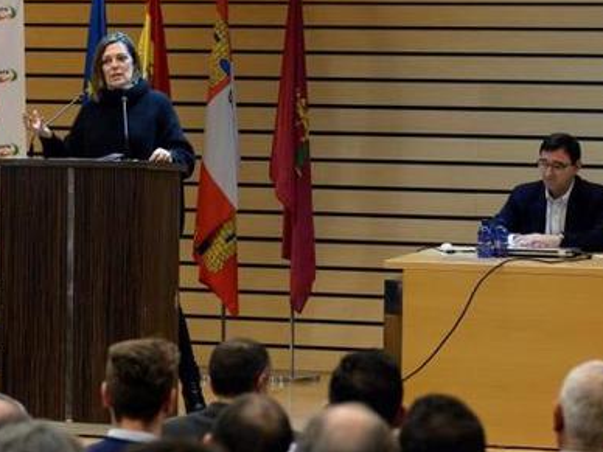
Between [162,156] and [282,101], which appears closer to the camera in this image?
[162,156]

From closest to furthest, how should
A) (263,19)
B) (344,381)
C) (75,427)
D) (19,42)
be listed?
(344,381)
(75,427)
(19,42)
(263,19)

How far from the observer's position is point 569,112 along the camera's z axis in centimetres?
1417

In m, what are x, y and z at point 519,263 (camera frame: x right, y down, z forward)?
(0.82, 0.14, 9.60)

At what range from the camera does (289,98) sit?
535 inches

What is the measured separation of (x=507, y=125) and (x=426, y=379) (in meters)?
4.76

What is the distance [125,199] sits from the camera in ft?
28.8

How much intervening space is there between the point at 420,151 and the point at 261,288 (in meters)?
1.24

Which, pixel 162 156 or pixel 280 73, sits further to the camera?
pixel 280 73

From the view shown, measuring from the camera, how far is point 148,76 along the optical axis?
1346 cm

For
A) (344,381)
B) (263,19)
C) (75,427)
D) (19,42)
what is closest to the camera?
(344,381)

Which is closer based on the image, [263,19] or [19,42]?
[19,42]

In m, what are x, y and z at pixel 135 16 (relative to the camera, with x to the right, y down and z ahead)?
(-0.96, -1.22, 14.92)

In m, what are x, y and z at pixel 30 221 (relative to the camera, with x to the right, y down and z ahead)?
(-0.94, -0.02, 8.84)

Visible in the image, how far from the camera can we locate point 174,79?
14.9 meters

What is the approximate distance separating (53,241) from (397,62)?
19.5 feet

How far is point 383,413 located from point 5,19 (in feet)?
22.4

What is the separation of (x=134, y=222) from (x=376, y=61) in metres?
5.93

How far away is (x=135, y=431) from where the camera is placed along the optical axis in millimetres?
5736

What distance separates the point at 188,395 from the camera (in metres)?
10.5

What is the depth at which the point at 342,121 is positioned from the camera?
1463cm

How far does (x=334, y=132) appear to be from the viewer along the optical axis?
1464 centimetres

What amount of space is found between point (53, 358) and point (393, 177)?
594 cm
